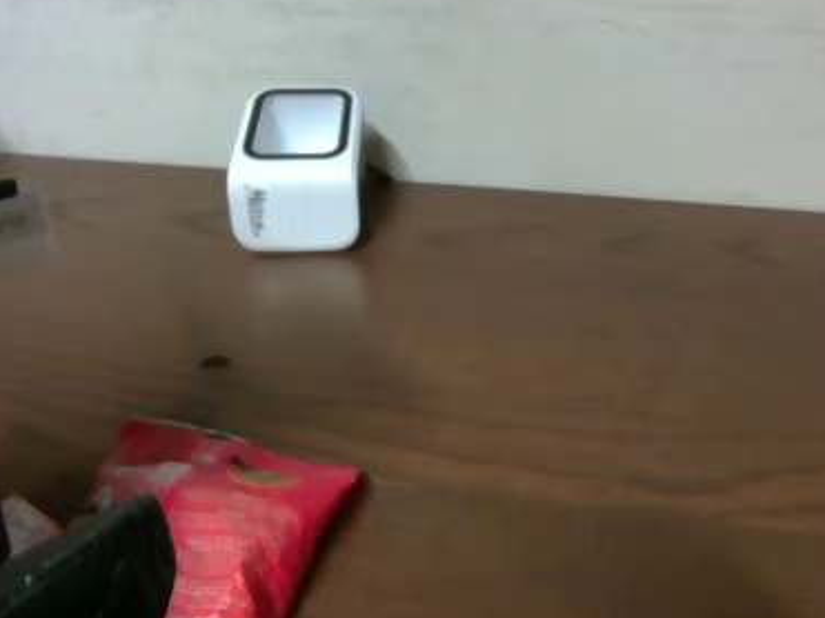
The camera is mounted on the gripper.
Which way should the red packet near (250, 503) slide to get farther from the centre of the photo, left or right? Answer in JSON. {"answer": "left"}
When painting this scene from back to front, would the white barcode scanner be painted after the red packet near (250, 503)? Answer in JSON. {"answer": "no"}
